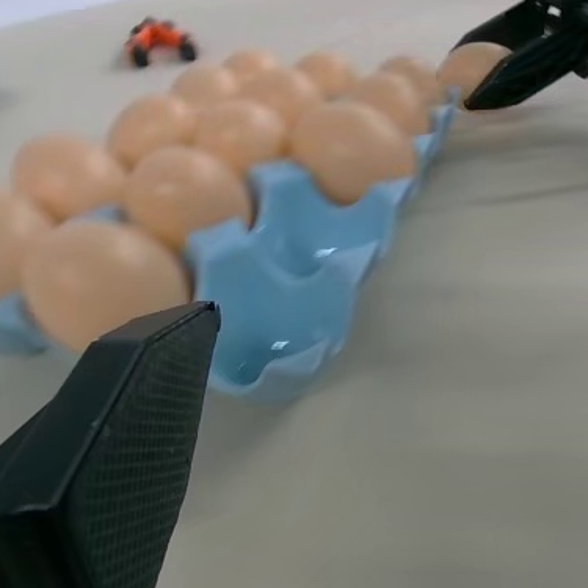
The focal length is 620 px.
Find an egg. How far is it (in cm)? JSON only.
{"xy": [94, 273], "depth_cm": 16.8}
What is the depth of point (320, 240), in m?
0.22
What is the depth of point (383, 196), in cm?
22.2
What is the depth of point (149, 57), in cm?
52.5
